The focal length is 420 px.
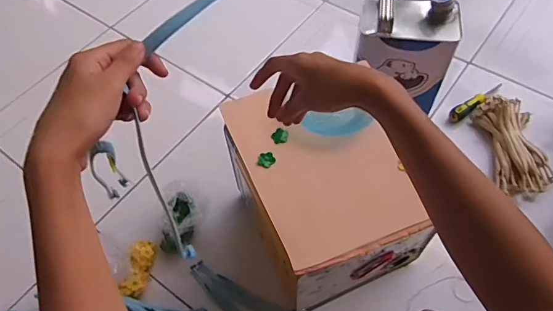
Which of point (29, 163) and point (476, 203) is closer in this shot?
point (29, 163)

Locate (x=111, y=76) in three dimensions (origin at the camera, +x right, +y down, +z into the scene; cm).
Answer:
(-11.5, -5.5, 29.6)

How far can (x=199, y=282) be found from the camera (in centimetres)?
71.6

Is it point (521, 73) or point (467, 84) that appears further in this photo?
point (521, 73)

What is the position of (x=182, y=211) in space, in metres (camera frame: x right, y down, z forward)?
(-0.173, 0.103, 0.769)

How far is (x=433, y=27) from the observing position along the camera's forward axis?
72.9 cm

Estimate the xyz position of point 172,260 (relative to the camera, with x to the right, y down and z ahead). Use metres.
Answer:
(-0.185, 0.187, 0.741)

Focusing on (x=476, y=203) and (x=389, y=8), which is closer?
(x=476, y=203)

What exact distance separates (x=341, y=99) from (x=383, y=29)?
0.394m

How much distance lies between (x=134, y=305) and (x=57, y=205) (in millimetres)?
444

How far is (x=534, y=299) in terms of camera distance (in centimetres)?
29.3

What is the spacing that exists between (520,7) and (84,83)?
47.53 inches

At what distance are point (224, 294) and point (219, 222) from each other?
0.406 ft

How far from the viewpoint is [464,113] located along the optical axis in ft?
2.776

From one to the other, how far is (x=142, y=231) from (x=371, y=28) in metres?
0.537

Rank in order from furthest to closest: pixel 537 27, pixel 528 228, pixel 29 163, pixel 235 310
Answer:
1. pixel 537 27
2. pixel 235 310
3. pixel 528 228
4. pixel 29 163

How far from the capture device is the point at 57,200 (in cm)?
26.8

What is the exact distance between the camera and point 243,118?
591 mm

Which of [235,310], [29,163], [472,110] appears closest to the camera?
[29,163]

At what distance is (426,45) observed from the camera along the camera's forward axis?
0.699 metres

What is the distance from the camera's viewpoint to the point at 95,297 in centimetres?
27.4

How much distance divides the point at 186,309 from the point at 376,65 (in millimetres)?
535

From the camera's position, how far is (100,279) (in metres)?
0.281
